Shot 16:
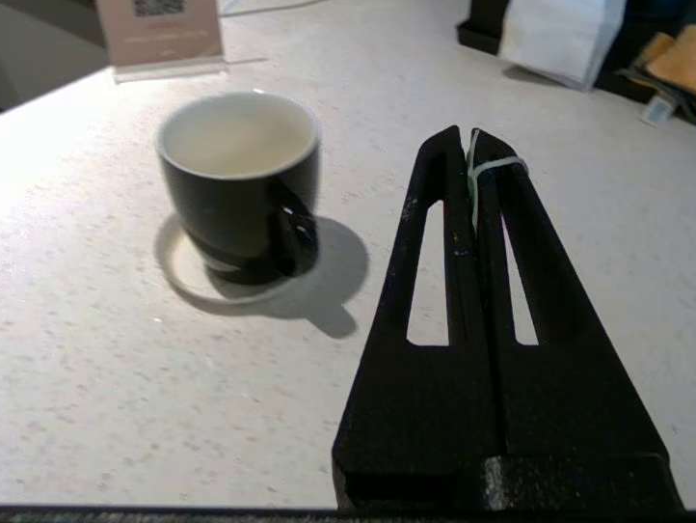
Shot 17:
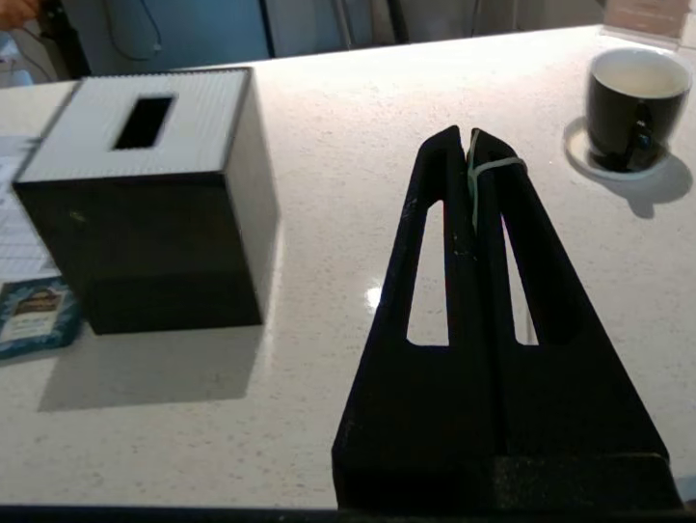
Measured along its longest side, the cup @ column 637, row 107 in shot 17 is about 4.8 inches.
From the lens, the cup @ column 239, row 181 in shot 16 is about 12.8 inches away.
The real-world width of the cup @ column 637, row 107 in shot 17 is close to 3.2 inches.
